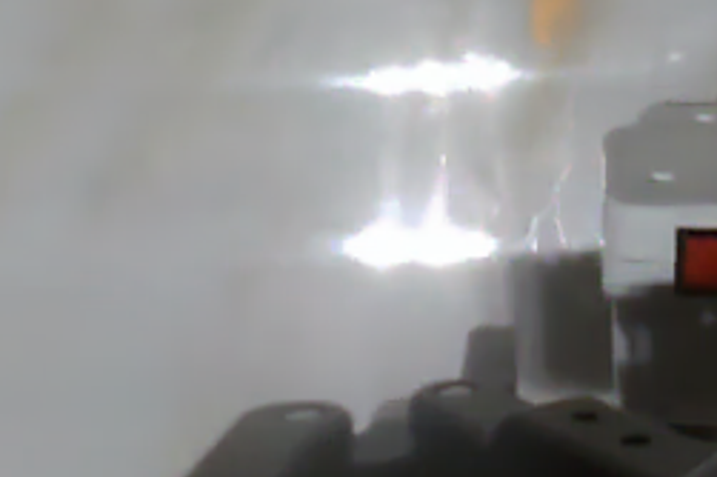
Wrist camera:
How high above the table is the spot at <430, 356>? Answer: 0 millimetres
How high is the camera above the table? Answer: 305 millimetres
